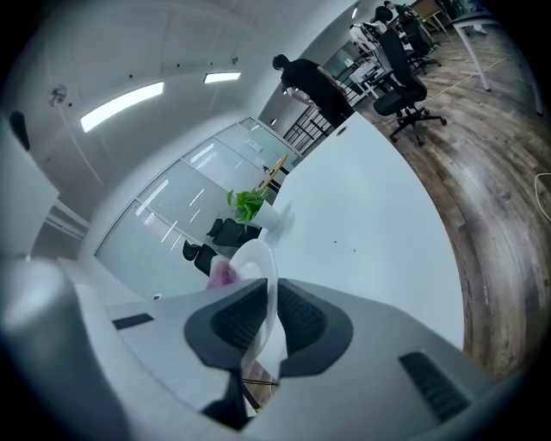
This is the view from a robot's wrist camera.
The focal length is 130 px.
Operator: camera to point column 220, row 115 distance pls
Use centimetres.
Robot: 309.2 centimetres
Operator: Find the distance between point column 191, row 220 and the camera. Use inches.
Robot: 78.8 inches
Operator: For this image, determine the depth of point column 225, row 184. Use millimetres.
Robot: 2559 millimetres
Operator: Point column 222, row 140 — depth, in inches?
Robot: 114.2 inches
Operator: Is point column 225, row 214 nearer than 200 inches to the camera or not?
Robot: yep
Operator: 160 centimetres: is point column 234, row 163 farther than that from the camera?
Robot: yep
